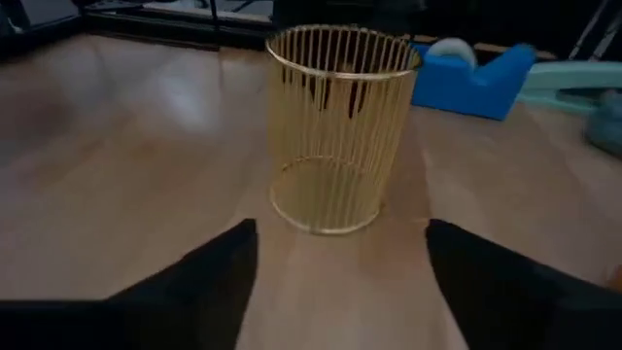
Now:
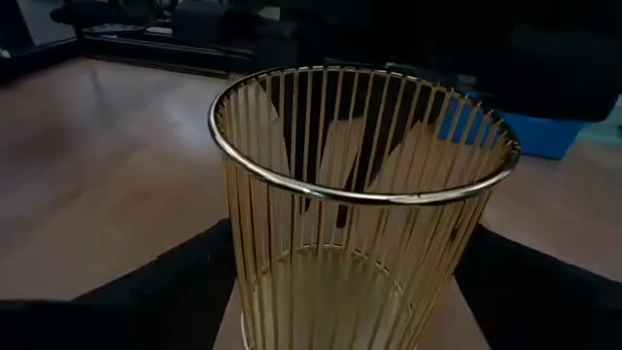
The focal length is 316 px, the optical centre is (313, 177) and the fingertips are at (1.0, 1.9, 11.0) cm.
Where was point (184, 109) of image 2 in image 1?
[179, 80]
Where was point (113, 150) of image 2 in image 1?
[118, 115]
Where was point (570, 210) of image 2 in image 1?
[497, 159]
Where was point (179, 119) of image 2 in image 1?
[175, 89]
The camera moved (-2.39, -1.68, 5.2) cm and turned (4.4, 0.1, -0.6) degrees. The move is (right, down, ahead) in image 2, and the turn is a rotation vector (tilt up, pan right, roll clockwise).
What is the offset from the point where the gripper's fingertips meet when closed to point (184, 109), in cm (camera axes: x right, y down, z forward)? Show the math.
Same point in image 1: (179, 80)
Lens distortion: small
Without the rotation = (179, 80) rotated by (-4.4, -0.1, 0.6) degrees = (182, 105)
Parallax in y = 105 - 109 = -4 px, too small to triangulate
Depth ~ 31.8 cm
Right of the camera ~ -13.1 cm
Down from the camera ~ -7.0 cm
Offset = (right, down, depth) - fingertips = (-13.1, -7.0, 31.8) - (1.0, 1.9, 11.0) = (-14.1, -8.9, 20.8) cm
Between the fingers? no
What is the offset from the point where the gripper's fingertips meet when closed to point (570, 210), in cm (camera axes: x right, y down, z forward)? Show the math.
Same point in image 1: (497, 159)
Lens distortion: small
Without the rotation = (497, 159) rotated by (-4.4, -0.1, 0.6) degrees = (496, 185)
Parallax in x = 496 - 570 = -74 px
Pixels from centre = 496 - 313 = 183 px
Depth = (focal length * move right - pixels from centre * move ahead) / parallax = (316 * (-2.39) - 183 * 5.2) / (-74) = (-755.24 - 951.6) / (-74) = -1706.84 / (-74) = 23.1 cm
Right of the camera ~ 19.1 cm
Down from the camera ~ 2.4 cm
Offset = (right, down, depth) - fingertips = (19.1, 2.4, 23.1) - (1.0, 1.9, 11.0) = (18.1, 0.5, 12.1) cm
Between the fingers? no
